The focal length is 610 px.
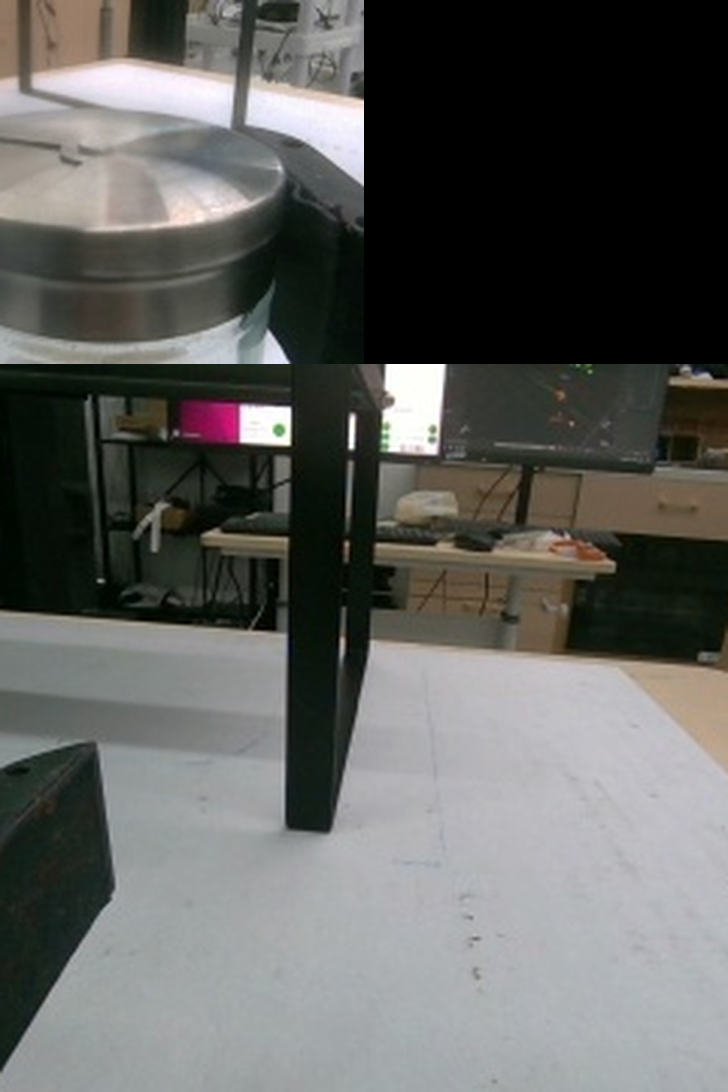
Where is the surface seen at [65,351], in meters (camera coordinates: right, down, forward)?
(-0.014, 0.021, 0.075)

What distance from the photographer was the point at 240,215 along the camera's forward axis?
0.079 metres

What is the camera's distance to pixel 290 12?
6.121 ft

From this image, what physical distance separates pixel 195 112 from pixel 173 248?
418mm

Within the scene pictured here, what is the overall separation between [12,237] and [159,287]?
18 millimetres

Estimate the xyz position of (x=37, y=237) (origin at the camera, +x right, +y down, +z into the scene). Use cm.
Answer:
(-1.7, 0.7, 7.0)

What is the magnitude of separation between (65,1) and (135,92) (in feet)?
7.003

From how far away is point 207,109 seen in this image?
0.501m

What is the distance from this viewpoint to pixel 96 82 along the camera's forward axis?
56.0cm

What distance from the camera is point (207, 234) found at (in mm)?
76

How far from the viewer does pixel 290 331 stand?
95 mm

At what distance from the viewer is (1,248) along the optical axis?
7.1 centimetres

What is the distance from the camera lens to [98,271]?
2.81 inches

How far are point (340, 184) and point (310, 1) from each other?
1.699 meters

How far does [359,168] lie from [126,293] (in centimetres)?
34.6

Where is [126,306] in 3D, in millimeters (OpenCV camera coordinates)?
(-7, 15, 74)

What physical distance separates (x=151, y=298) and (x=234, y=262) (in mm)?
12

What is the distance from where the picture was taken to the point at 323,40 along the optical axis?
177.8cm
